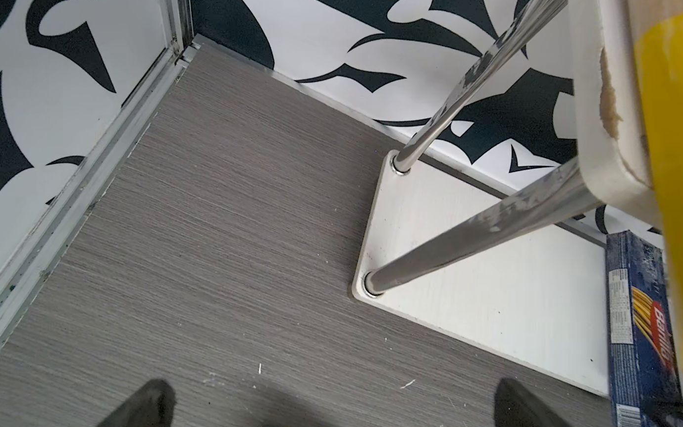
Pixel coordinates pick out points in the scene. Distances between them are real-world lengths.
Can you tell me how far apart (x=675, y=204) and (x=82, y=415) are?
0.453 meters

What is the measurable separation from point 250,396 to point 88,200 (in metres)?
0.292

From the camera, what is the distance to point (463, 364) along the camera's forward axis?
1.515ft

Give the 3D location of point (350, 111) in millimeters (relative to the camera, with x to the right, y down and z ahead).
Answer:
(14, -164, 570)

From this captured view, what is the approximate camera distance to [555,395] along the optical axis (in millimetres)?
493

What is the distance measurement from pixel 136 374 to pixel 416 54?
505 mm

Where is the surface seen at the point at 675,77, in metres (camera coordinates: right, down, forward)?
(0.130, -0.050, 0.136)

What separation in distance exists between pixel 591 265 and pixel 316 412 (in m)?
0.445

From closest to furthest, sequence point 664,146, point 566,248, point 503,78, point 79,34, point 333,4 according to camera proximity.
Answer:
point 664,146
point 79,34
point 333,4
point 503,78
point 566,248

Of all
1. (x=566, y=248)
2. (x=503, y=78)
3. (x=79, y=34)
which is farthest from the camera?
(x=566, y=248)

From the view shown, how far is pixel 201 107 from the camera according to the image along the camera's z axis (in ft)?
1.530

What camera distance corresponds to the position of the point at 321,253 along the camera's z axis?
450 mm

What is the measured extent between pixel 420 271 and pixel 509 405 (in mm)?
195

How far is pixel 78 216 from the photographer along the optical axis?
37.9cm

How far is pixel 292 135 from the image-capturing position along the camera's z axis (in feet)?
1.636

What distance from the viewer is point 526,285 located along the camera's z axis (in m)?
0.461

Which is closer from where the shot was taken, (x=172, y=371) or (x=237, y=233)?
(x=172, y=371)

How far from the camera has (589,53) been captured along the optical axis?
0.164 m

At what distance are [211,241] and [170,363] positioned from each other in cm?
13.4

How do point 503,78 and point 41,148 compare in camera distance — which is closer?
point 41,148

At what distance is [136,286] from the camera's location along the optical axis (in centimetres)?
36.3

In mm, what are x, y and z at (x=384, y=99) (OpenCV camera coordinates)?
(69, -175, 550)

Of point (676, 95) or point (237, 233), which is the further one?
point (237, 233)
